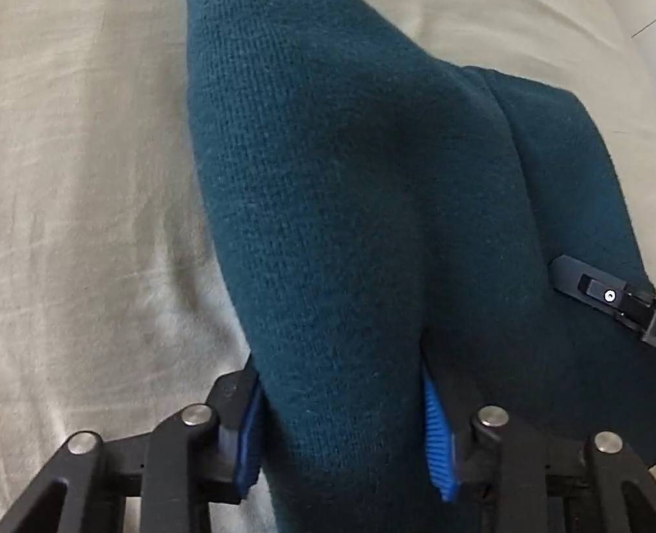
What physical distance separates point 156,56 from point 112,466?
0.148 m

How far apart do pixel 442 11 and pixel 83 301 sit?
0.290 meters

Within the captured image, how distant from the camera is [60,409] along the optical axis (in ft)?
0.319

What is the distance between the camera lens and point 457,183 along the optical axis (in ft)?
0.469

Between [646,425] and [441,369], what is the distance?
0.669 ft

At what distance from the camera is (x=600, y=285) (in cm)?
17.0

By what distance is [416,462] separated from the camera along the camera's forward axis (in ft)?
0.324

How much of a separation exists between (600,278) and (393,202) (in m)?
0.133

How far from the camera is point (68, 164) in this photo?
11.3 cm

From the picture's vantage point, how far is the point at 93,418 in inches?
4.03

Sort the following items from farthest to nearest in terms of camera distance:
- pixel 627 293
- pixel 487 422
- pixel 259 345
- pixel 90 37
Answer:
pixel 627 293 > pixel 90 37 > pixel 259 345 > pixel 487 422

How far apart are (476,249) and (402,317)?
0.185 ft

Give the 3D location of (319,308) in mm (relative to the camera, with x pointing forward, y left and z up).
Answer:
(94, 2, -10)

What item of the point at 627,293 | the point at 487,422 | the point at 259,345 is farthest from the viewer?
the point at 627,293

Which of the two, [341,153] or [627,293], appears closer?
[341,153]

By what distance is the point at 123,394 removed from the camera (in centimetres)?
10.7

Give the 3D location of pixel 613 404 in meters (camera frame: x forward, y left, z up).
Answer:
(0.176, -0.161, -0.082)

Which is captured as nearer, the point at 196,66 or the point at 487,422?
the point at 487,422

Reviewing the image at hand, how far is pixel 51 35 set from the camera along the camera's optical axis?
116 mm

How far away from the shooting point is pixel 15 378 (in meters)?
0.090

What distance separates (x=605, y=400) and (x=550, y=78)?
27.4 cm

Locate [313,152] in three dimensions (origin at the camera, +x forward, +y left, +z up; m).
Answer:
(0.099, 0.004, 0.029)
